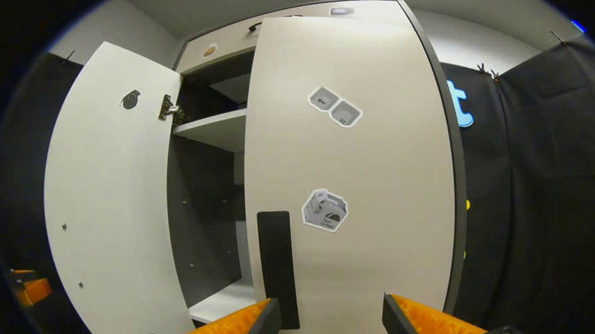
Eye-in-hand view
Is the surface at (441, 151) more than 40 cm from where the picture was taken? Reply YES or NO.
NO
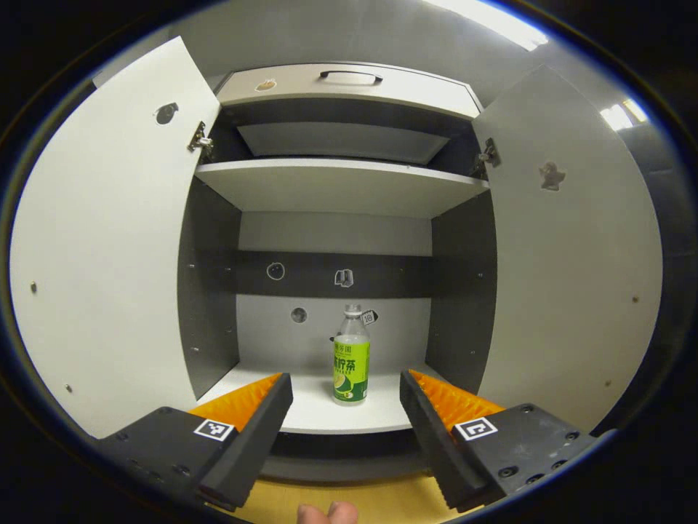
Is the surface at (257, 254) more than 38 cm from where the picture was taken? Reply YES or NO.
YES
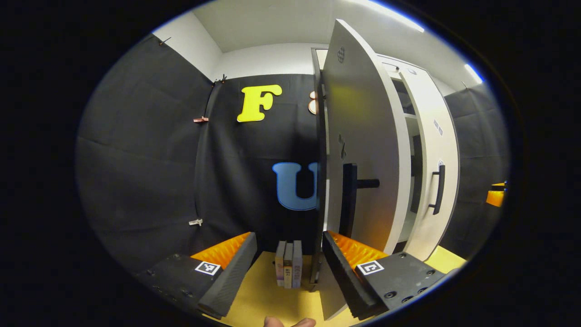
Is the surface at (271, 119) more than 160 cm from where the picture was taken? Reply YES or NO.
NO
